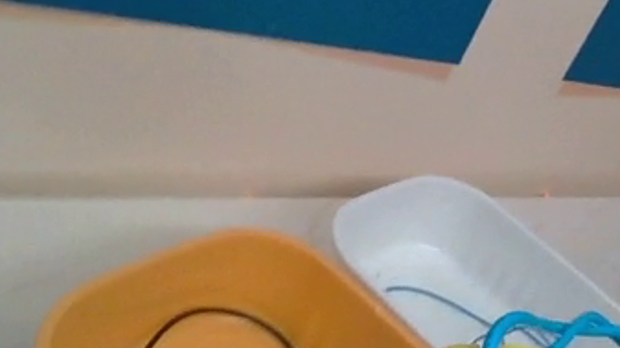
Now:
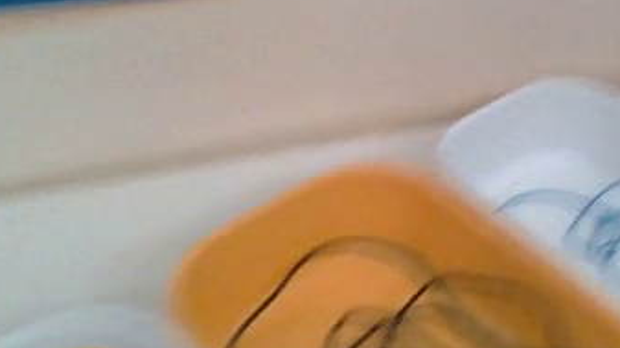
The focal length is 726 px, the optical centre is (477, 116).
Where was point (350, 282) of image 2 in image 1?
[219, 347]
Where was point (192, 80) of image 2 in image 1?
[78, 101]
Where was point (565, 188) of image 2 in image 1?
[432, 280]
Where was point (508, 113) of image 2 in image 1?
[396, 198]
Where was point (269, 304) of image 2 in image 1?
out of view
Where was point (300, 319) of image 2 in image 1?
out of view
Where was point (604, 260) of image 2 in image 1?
out of view
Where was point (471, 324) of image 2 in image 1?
out of view
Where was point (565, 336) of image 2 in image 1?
out of view
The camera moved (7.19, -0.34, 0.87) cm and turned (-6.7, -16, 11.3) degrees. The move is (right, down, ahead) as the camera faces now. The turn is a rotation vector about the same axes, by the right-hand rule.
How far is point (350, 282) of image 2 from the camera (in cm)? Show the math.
Same point in image 1: (219, 347)
Lens distortion: small
Corrected for the turn = (219, 347) rotated by (6.7, 16, -11.3) degrees = (473, 271)
Disparity in x = 473 - 350 = 123 px
Pixels from centre = 473 - 477 = -4 px
Depth = (focal length × move right - pixels from centre × move ahead) / disparity = (726 × 7.19 - (-4) × 0.87) / 123 = (5219.94 - (-3.48)) / 123 = 5223.42 / 123 = 42.5 cm
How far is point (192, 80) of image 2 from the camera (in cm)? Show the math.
Same point in image 1: (78, 101)
Lens distortion: small
Corrected for the turn = (78, 101) rotated by (6.7, 16, -11.3) degrees = (307, 74)
Disparity in x = 307 - 192 = 115 px
Pixels from centre = 307 - 477 = -170 px
Depth = (focal length × move right - pixels from centre × move ahead) / disparity = (726 × 7.19 - (-170) × 0.87) / 115 = (5219.94 - (-147.9)) / 115 = 5367.84 / 115 = 46.7 cm
